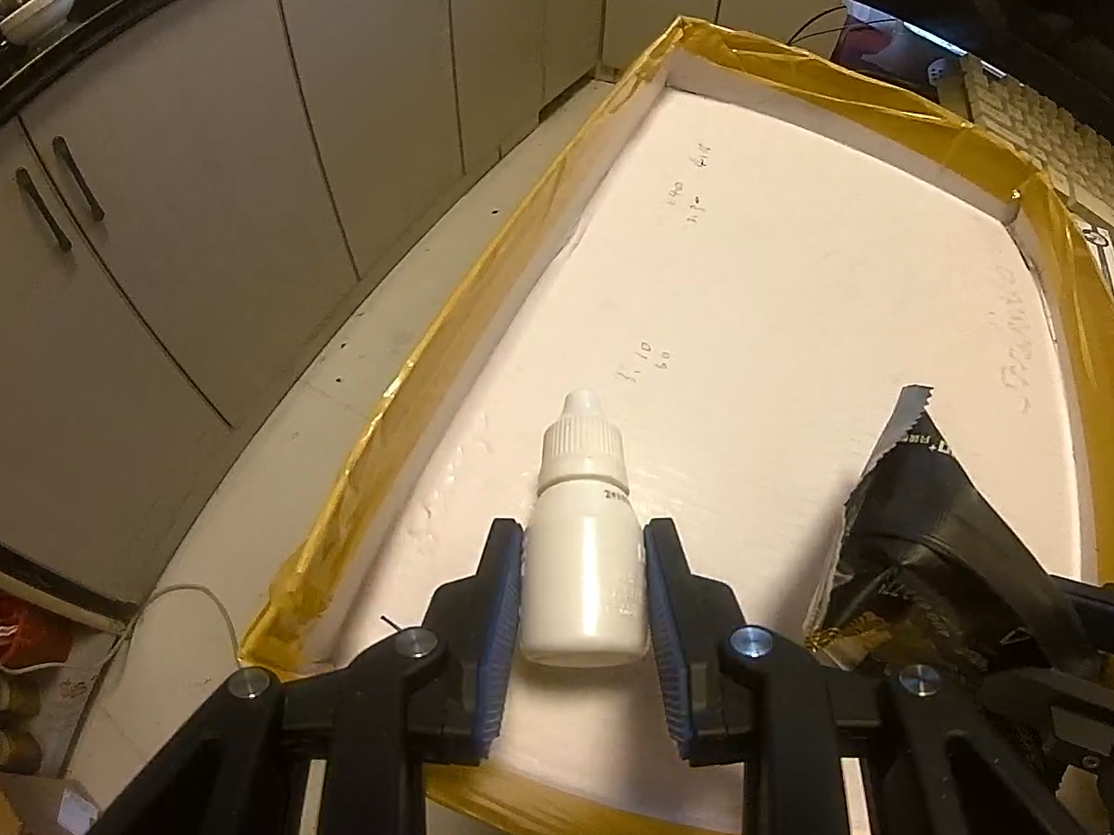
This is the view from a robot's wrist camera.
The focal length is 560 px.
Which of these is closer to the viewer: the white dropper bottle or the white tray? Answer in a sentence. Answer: The white dropper bottle and the white tray differ in depth, and the closer of them is the white dropper bottle.
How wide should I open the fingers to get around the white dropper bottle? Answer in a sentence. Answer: The physical width of the white dropper bottle comes out to 2.4 centimeters.
